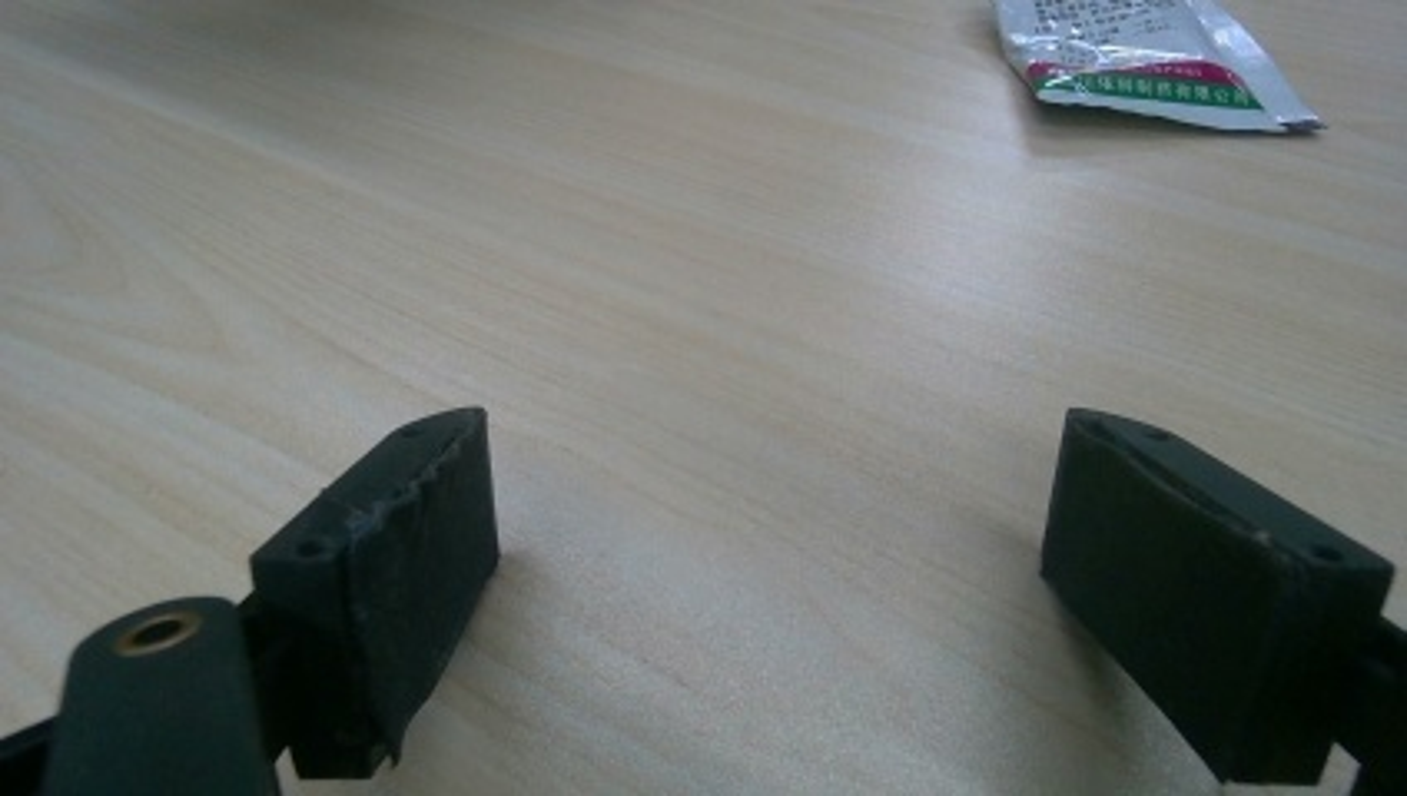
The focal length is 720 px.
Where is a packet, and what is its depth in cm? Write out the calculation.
Pixel: (1166, 58)
Endpoints: (1007, 50), (1275, 68)
Apparent size = √((1275 - 1007)² + (68 - 50)²) = 269 px
Physical size ≈ 7.1 cm
Distance from the camera = focal length · physical size / apparent size = 720 · 7.1 / 269 = 19.0 cm
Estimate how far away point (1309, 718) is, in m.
0.061
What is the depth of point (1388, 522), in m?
0.108
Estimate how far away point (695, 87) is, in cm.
19.3
